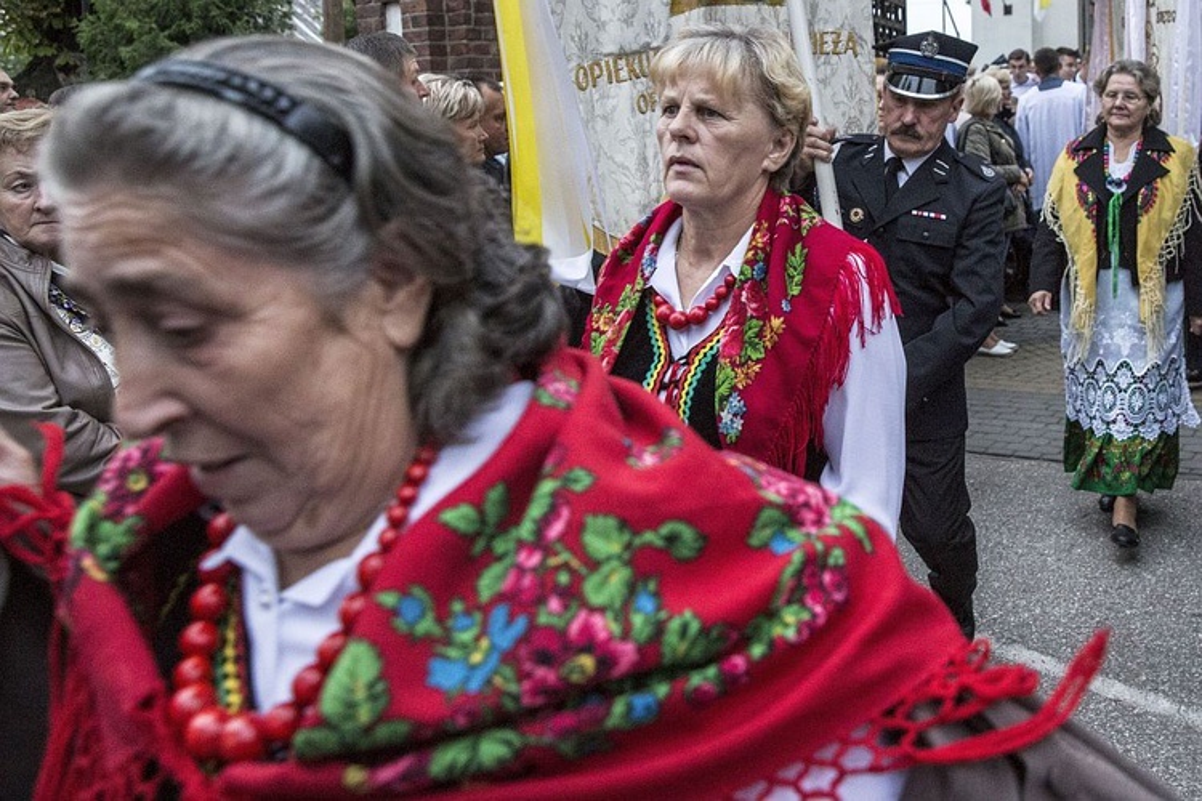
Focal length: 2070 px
Which has more distance from the camera: the peaked uniform cap seen at [928, 64] or the point at [430, 553]? Answer: the peaked uniform cap seen at [928, 64]
In this image, which is closer: the point at [592, 159] or the point at [321, 204]? Answer: the point at [321, 204]
How far is the man in dark uniform seen at [931, 281] from where the picture was taken (m)? Answer: about 4.72 metres
Estimate depth: the point at [544, 173]. (in m) Answer: about 4.32 metres
Length of the straight line joining the peaked uniform cap seen at [928, 64] and the man in dark uniform seen at [931, 281] (m)? Answer: about 0.56 metres
How far do you reckon the point at [321, 204] is from the point at [592, 159] (m)? Answer: about 2.16 metres
